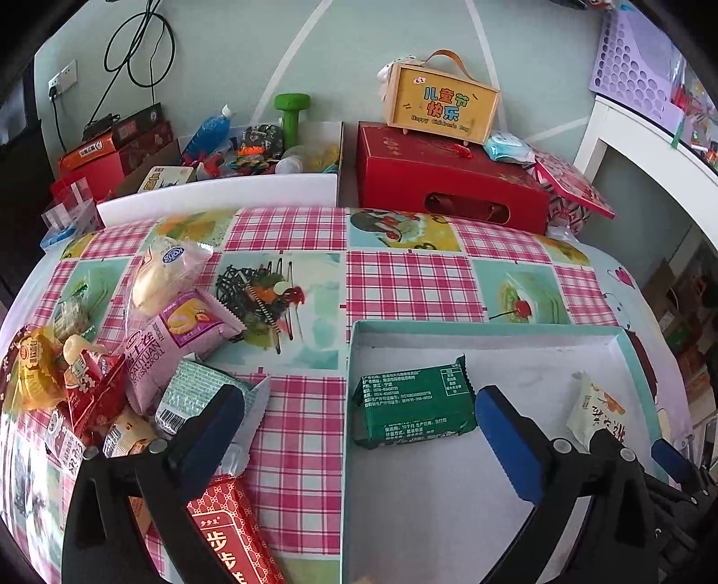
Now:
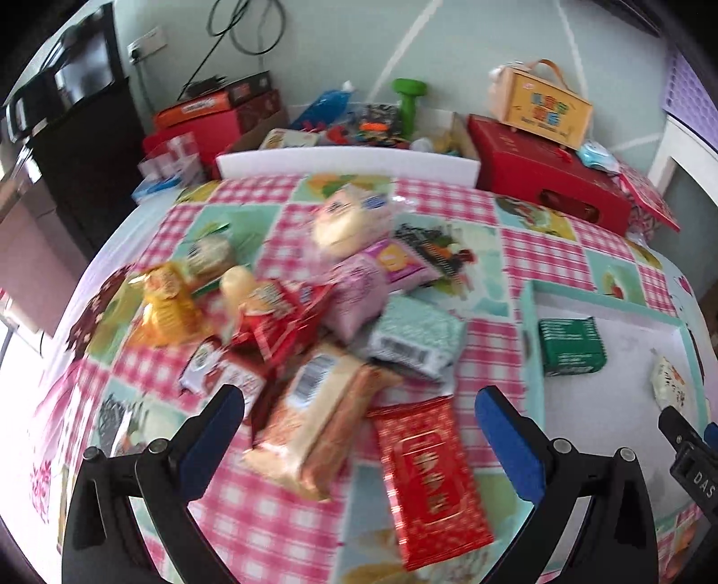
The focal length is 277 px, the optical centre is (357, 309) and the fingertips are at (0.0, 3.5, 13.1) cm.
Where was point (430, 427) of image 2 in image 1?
[216, 507]
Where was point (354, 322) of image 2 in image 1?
[145, 392]
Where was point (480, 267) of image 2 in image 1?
[309, 307]
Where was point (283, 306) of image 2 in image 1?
[87, 379]
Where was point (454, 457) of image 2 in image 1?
[243, 540]
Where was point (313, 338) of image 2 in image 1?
[115, 409]
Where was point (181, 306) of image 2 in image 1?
[41, 374]
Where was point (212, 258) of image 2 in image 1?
[68, 322]
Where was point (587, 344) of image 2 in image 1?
[441, 403]
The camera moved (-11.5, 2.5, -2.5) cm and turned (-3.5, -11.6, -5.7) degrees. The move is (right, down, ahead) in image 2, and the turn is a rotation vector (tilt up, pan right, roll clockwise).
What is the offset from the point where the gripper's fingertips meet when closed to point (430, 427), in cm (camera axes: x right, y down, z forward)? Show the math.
Same point in image 1: (216, 507)
Lens distortion: too large to triangulate
Estimated depth ≈ 16.3 cm
Right of the camera ≈ 4.7 cm
Down from the camera ≈ 7.7 cm
Offset = (right, down, depth) - fingertips = (4.7, 7.7, 16.3) - (0.0, 3.5, 13.1) = (4.7, 4.2, 3.2) cm
Would closing now pinch that exact spot? no
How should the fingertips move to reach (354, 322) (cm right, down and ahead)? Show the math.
Same point in image 1: (145, 392)
Lens distortion: too large to triangulate
Estimated depth ≈ 19.5 cm
Right of the camera = (x - centre x) · depth / focal length = (354 - 357) · 19.5 / 277 = -0.2 cm
Down from the camera = (y - centre y) · depth / focal length = (322 - 309) · 19.5 / 277 = 0.9 cm
Offset = (right, down, depth) - fingertips = (-0.2, 0.9, 19.5) - (0.0, 3.5, 13.1) = (-0.2, -2.6, 6.4) cm
Would closing now pinch that exact spot? no
